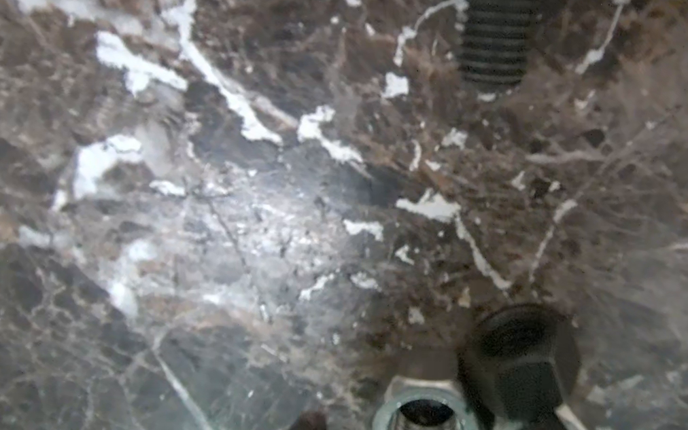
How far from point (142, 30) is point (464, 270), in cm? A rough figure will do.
8 centimetres
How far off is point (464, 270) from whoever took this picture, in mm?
101 millimetres
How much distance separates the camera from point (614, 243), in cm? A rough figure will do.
9 centimetres
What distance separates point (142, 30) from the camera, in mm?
102 millimetres
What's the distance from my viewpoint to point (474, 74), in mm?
79 millimetres
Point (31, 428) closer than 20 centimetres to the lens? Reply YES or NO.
YES
